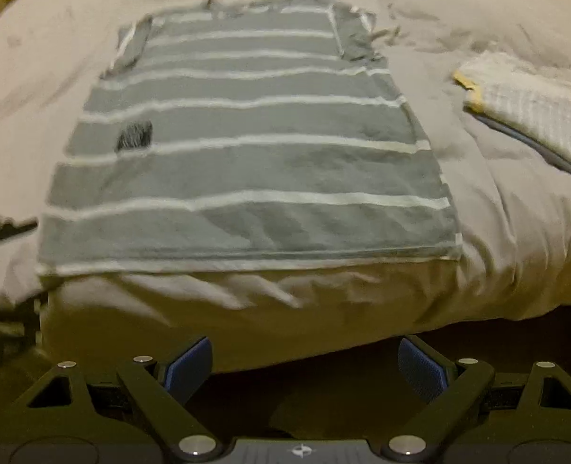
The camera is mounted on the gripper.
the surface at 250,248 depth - 0.344 m
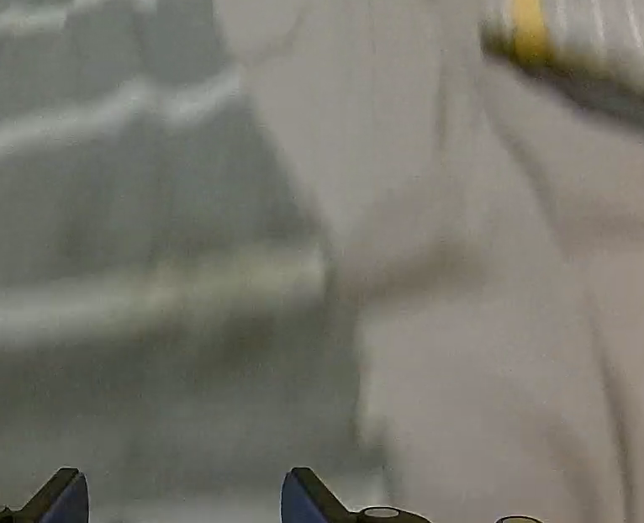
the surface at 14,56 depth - 0.253 m
